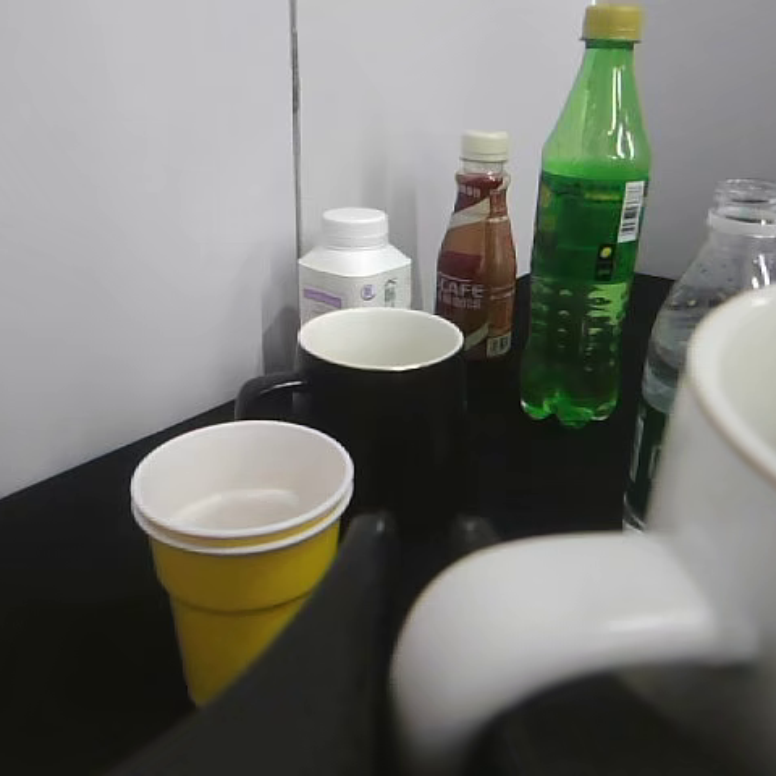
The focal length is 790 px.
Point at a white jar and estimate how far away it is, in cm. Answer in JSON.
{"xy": [354, 270], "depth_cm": 45.7}
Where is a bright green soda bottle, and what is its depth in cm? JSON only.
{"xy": [594, 177], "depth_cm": 43.4}
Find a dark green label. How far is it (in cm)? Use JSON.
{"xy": [587, 219], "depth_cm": 44.0}
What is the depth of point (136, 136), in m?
0.411
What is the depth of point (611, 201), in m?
0.436
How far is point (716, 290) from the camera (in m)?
0.312
